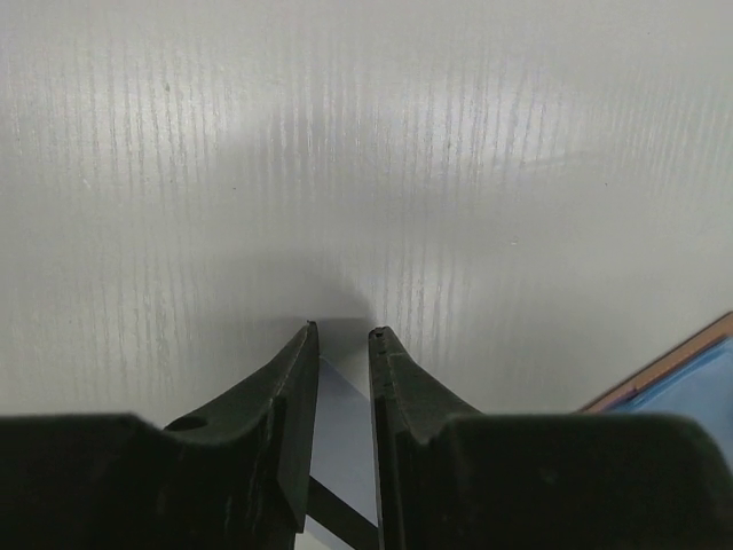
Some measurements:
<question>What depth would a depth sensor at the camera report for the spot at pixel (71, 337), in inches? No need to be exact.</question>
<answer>5 inches.</answer>
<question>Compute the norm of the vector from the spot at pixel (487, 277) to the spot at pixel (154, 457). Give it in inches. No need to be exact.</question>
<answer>5 inches.</answer>
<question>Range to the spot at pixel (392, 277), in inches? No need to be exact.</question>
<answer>6 inches.</answer>
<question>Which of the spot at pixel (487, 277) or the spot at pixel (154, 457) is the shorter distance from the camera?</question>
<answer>The spot at pixel (154, 457).</answer>
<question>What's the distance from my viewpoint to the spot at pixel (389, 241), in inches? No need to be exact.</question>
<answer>6 inches.</answer>
